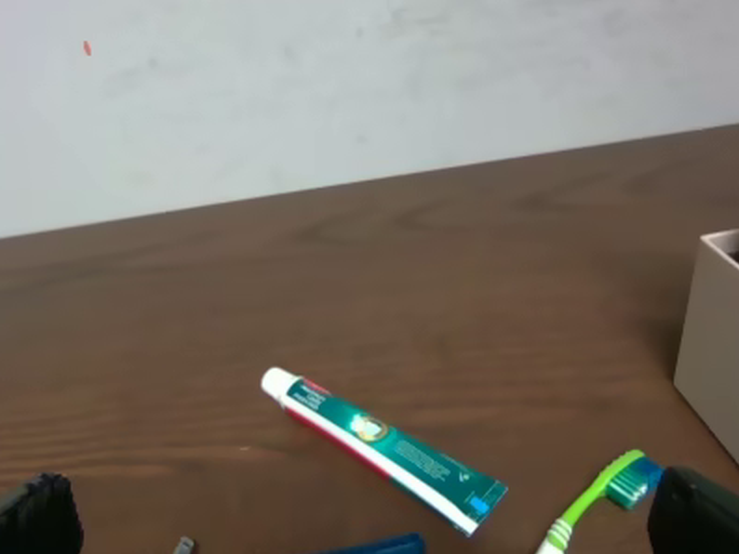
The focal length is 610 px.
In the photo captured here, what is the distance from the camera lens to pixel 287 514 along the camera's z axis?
11.38 inches

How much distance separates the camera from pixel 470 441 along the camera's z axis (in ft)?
1.02

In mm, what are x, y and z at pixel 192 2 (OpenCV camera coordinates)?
(-153, -237, 519)

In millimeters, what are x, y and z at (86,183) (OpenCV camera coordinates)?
(-284, -94, 596)

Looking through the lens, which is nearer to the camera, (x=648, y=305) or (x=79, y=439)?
(x=79, y=439)

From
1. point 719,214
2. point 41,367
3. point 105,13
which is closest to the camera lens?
point 41,367

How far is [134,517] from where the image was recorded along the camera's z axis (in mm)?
298

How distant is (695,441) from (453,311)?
164 mm

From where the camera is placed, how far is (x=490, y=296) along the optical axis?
0.42 m

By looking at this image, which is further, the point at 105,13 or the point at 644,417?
the point at 105,13

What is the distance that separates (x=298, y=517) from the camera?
28.6 cm

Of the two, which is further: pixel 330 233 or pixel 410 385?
pixel 330 233

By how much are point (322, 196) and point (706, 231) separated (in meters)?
0.33

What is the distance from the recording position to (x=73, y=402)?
0.38 m

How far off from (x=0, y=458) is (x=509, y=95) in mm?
508

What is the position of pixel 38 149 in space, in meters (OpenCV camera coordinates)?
(-0.322, -0.124, 0.575)

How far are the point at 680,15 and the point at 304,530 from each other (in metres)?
0.55

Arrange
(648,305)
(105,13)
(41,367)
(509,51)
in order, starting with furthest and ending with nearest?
(509,51) → (105,13) → (41,367) → (648,305)

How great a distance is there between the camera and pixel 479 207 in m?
0.54

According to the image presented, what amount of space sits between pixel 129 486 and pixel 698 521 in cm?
30.0

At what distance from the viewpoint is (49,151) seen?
0.58 m

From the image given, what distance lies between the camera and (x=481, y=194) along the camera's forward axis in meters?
0.56

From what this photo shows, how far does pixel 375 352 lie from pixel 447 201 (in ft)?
0.71
